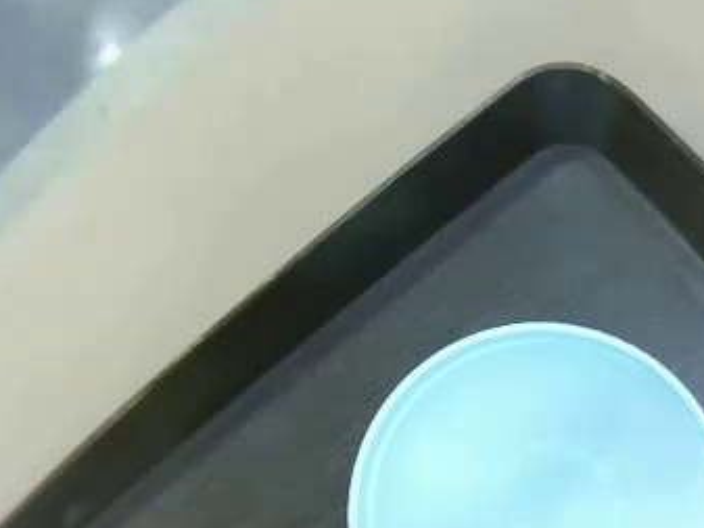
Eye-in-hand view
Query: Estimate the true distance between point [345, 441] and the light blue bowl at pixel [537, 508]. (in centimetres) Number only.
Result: 9.4
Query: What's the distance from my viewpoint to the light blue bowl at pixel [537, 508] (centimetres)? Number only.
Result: 21.3
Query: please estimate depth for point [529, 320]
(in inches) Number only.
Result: 10.8
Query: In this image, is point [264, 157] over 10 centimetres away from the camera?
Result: Yes.
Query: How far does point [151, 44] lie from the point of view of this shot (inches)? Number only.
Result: 63.2
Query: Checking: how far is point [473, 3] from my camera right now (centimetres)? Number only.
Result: 32.7
